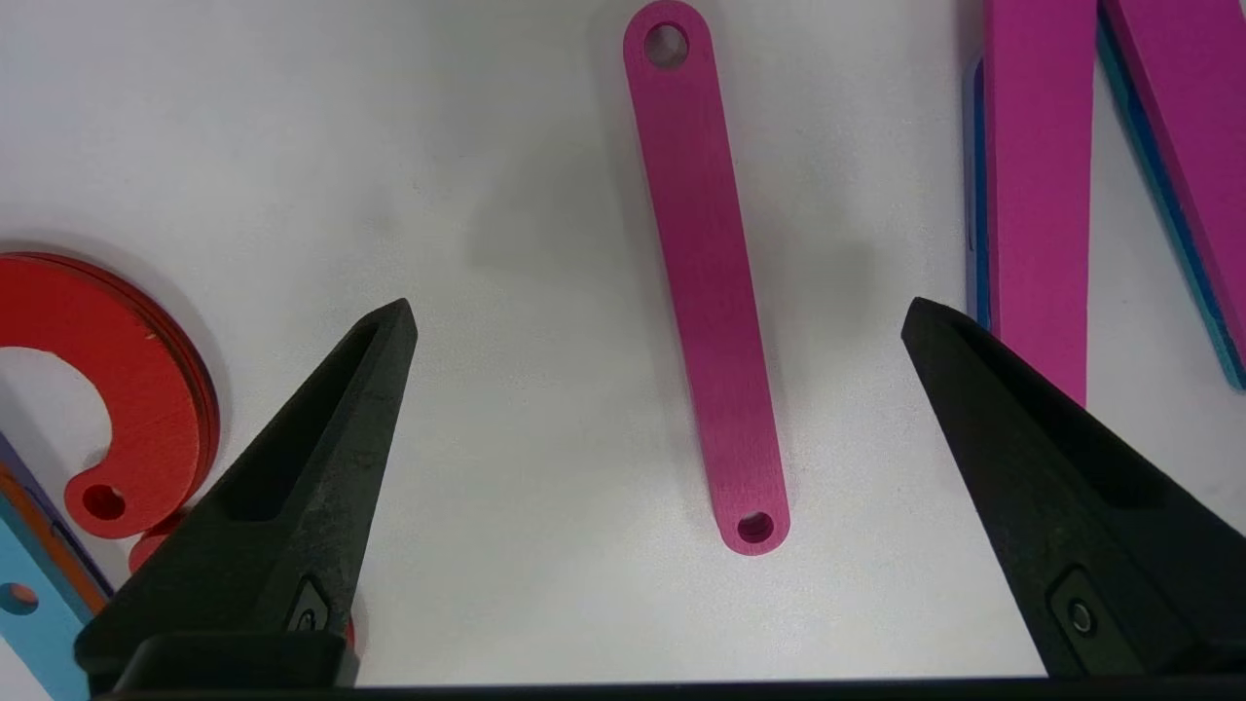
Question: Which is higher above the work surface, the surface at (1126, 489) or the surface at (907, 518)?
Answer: The surface at (1126, 489)

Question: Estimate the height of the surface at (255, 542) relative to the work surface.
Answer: 8.1 cm

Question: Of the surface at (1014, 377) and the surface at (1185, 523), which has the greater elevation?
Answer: The surface at (1185, 523)

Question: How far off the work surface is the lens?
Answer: 14.3 cm

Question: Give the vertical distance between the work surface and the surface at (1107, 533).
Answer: 8.4 cm

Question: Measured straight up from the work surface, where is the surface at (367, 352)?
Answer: 4.6 cm

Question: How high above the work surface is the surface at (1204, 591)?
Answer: 9.1 cm

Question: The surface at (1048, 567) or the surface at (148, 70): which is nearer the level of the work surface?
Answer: The surface at (148, 70)

